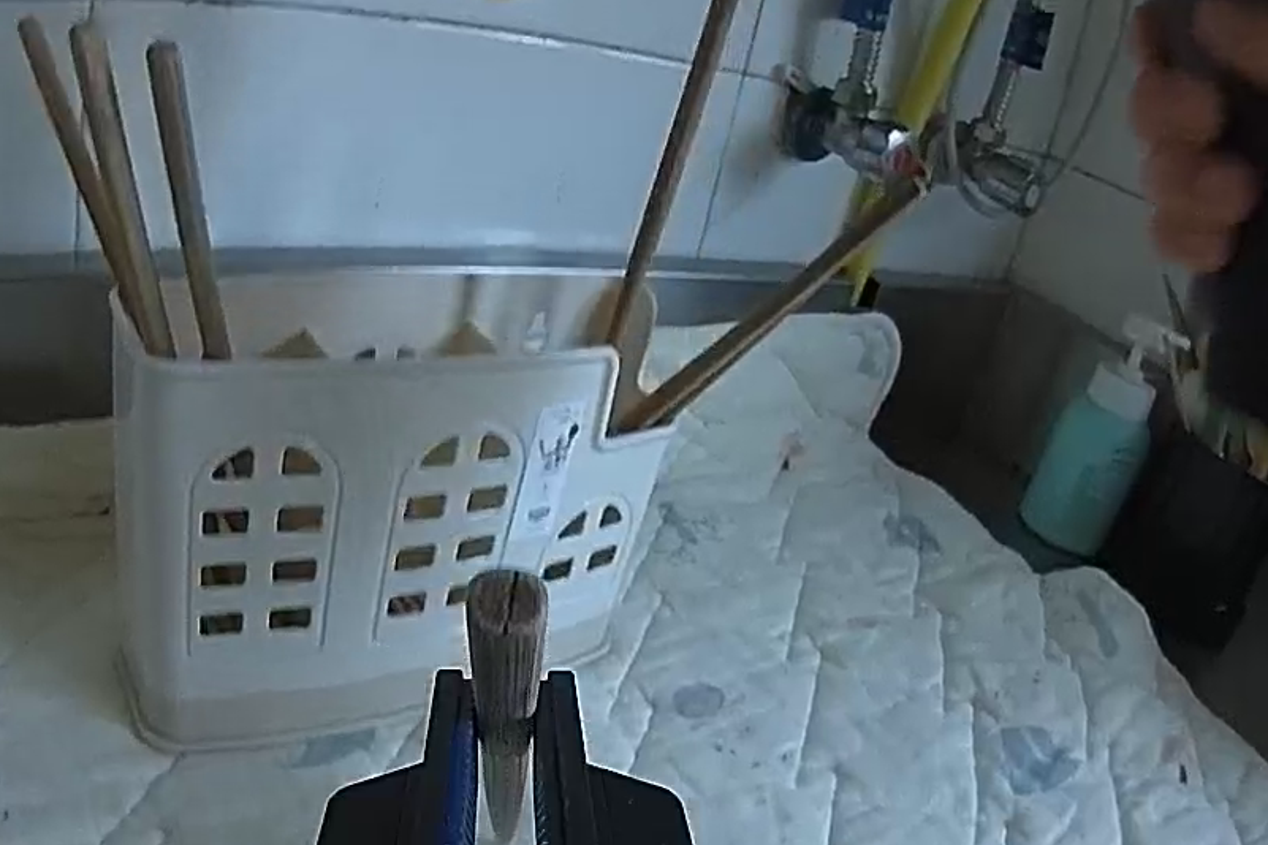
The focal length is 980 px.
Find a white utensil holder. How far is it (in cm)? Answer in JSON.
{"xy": [303, 511], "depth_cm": 28.0}
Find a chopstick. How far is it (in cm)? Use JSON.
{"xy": [179, 155], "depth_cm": 19.1}
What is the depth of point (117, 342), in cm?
25.8
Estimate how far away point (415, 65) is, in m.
0.406
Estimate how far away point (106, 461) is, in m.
0.374
